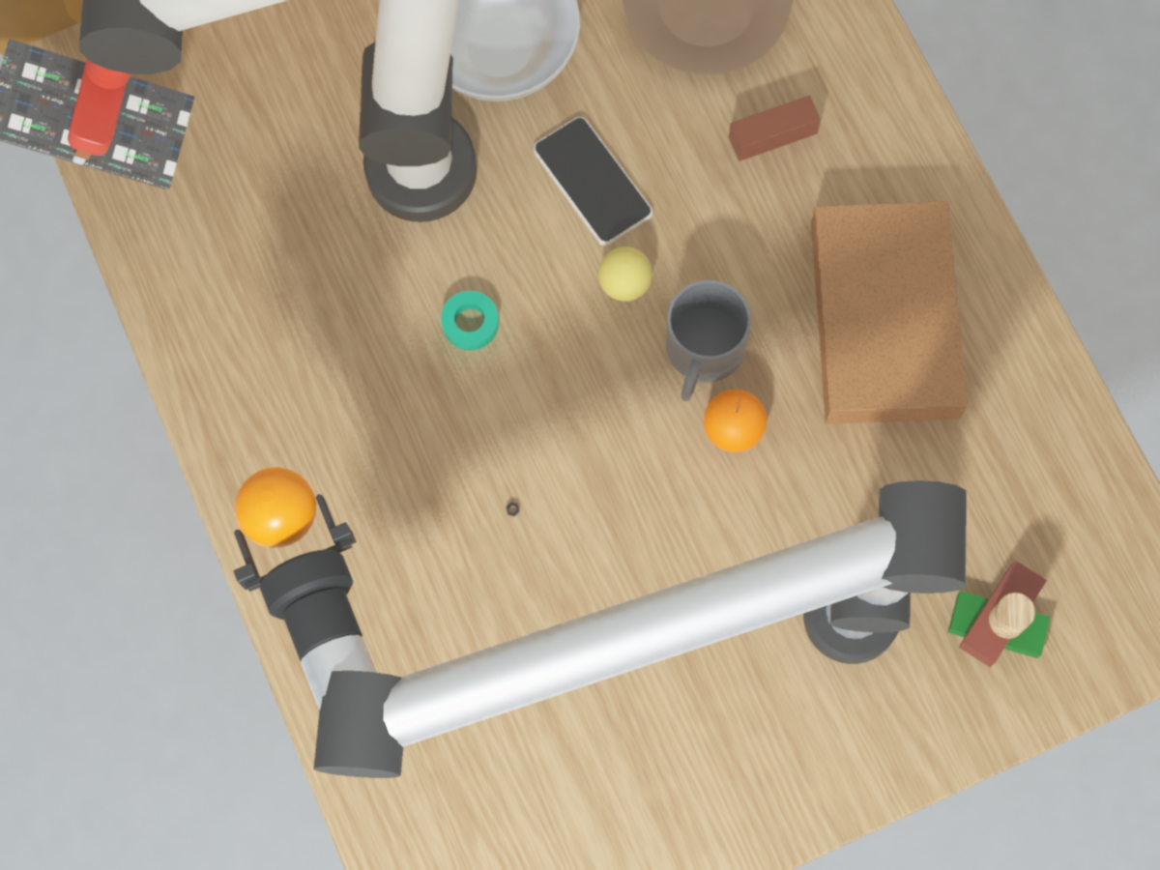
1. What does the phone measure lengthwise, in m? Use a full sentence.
The span of the phone along its longest direction is 0.14 meters.
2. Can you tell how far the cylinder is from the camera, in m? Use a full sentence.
In this image, the depth of the cylinder is roughly 1.92 meters.
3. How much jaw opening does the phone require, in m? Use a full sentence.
The width across the phone works out to 0.07 meters.
